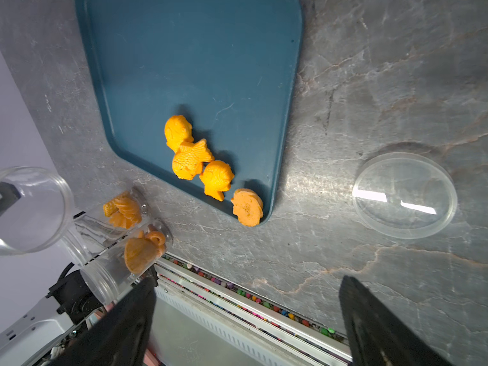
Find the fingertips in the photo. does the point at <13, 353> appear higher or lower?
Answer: lower
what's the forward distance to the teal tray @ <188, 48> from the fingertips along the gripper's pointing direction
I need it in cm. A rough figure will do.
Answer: 19
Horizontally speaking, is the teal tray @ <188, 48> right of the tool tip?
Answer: no
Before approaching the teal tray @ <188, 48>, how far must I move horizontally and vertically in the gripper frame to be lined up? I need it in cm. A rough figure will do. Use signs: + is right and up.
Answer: (-6, 9)
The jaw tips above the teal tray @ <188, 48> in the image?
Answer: no
